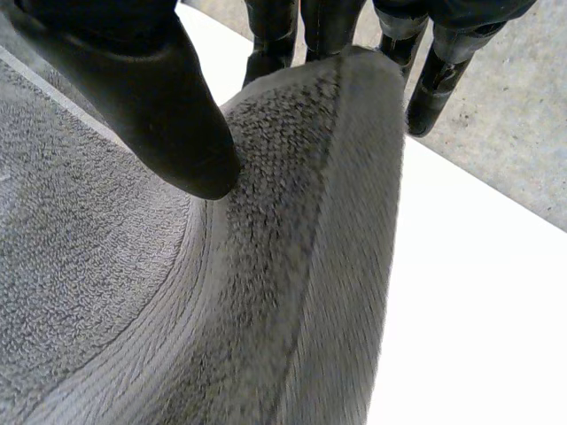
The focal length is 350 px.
What is the distance between the camera and the point at (539, 181)?
[1] 35.4 centimetres [2] 54.8 centimetres [3] 22.9 centimetres
2
Give me the depth of the point at (430, 206).
[1] 146.1 centimetres [2] 85.4 centimetres [3] 50.0 centimetres
3
closest to cam between the point at (481, 331) and the point at (556, 257)?
[1] the point at (481, 331) [2] the point at (556, 257)
1
More than 70 centimetres between the camera and the point at (425, 343)?
[1] Yes [2] No
2
Can you measure the point at (430, 206) to the point at (556, 257)?
[1] 33.2 centimetres [2] 19.0 centimetres
2
